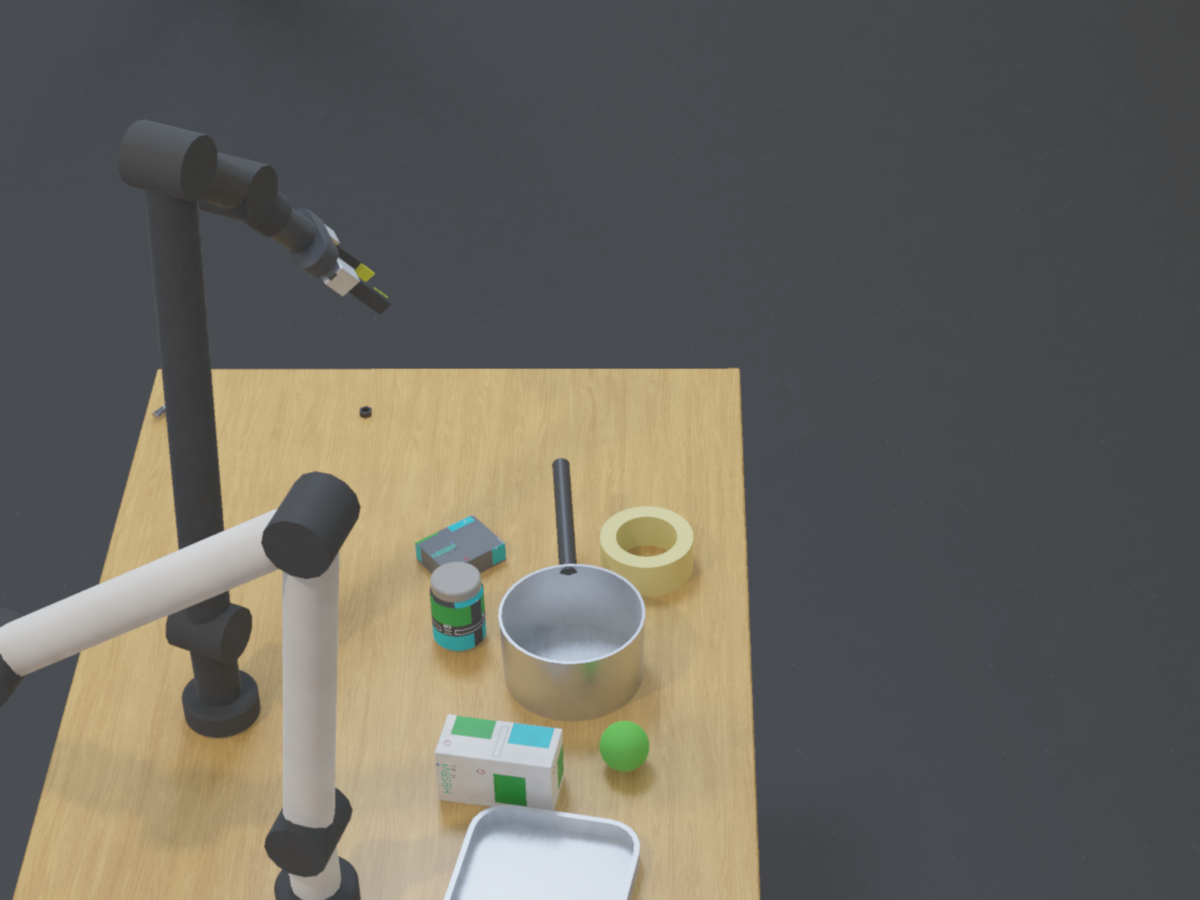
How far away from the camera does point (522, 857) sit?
263.2 cm

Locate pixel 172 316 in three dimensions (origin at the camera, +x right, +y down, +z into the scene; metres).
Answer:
(-0.438, -0.137, 2.476)

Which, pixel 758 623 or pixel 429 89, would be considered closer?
pixel 758 623

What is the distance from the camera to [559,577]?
113.18 inches

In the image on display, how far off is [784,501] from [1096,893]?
3.252 feet

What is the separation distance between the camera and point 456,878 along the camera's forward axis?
2582 millimetres

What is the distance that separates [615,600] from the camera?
2875mm

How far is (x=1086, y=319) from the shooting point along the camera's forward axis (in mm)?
4672

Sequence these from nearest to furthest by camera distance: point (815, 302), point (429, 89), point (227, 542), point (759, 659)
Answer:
point (227, 542) → point (759, 659) → point (815, 302) → point (429, 89)

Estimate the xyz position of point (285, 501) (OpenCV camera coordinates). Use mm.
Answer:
(-289, 47, 2223)

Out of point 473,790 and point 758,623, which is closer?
point 473,790

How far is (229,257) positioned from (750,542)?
135.3 centimetres

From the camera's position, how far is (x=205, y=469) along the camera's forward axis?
2.587m

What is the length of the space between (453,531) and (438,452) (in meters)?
0.199

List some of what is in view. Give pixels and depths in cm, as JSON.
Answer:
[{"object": "pot", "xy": [572, 630], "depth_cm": 291.2}, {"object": "jar", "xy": [457, 606], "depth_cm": 284.2}]

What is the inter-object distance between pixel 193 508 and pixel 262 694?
0.325m

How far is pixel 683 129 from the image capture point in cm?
524.7

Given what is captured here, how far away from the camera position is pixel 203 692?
276.7cm
